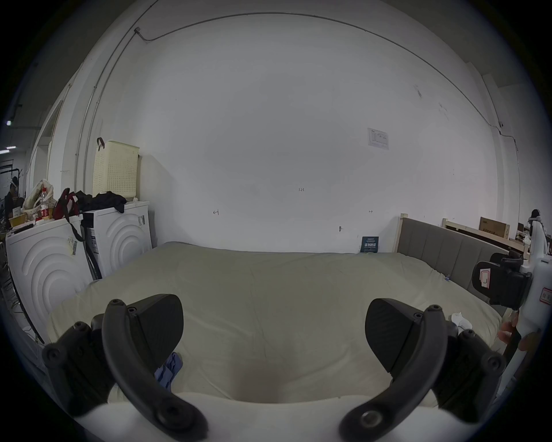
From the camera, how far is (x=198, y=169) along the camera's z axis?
3.762 ft

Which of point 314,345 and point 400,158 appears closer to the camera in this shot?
point 314,345

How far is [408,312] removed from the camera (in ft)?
0.177

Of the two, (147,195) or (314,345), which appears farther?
(147,195)

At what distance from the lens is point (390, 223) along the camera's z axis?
1.233 m

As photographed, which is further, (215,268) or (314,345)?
(215,268)

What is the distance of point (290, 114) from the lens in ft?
3.544

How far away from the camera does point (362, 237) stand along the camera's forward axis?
1253 mm

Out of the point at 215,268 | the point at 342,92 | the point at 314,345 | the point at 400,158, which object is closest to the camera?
the point at 314,345

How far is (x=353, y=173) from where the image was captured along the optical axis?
3.821 ft

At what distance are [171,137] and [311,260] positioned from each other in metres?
1.502

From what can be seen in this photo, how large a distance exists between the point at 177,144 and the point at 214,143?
1.145 feet

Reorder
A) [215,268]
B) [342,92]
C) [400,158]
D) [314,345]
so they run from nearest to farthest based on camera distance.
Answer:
[314,345]
[215,268]
[342,92]
[400,158]

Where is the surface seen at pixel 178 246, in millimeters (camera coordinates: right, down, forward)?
(-746, 186, 1091)

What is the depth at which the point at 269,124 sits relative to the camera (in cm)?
109.4

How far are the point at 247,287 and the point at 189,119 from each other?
1354mm

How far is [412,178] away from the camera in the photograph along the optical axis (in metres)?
1.162

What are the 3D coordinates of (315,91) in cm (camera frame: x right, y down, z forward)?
(32.1, -106.9, 103.9)

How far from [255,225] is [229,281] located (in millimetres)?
559

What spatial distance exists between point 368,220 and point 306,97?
113.0 centimetres

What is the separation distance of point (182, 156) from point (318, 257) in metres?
1.313

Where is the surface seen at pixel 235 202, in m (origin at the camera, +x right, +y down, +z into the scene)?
(-0.304, -0.142, 1.194)

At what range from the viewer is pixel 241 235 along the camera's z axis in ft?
4.044
